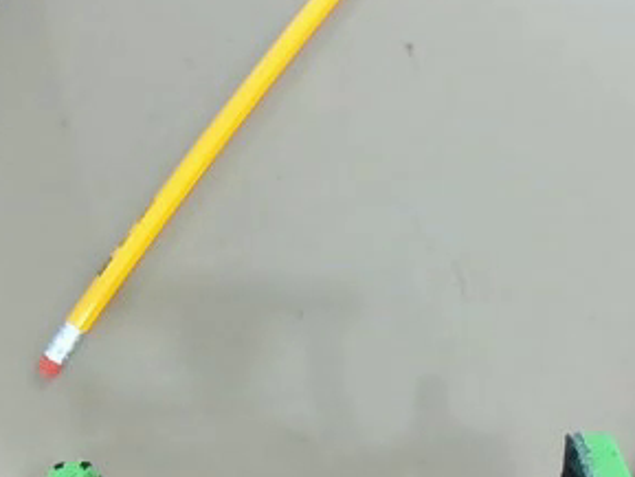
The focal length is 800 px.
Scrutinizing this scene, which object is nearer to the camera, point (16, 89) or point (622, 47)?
point (16, 89)

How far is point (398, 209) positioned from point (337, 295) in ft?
0.113

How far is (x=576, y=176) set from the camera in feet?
0.875

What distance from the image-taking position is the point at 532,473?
0.250m

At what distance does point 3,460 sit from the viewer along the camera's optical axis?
228 millimetres

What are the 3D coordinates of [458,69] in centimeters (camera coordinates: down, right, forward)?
(-5.8, 4.8, 26.7)

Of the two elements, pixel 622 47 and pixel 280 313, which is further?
pixel 622 47

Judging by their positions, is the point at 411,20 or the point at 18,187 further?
the point at 411,20

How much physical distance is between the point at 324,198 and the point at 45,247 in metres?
0.089

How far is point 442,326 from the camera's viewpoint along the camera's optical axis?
9.95 inches

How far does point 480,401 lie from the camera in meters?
0.251

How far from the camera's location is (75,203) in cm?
24.3

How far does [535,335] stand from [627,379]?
39mm

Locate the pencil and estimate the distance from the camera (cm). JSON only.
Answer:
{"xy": [212, 148], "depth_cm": 24.7}

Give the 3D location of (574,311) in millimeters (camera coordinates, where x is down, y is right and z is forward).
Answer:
(24, 87, 260)

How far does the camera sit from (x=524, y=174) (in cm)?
26.4

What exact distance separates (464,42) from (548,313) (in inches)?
3.81

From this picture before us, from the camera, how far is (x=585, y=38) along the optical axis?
275 mm
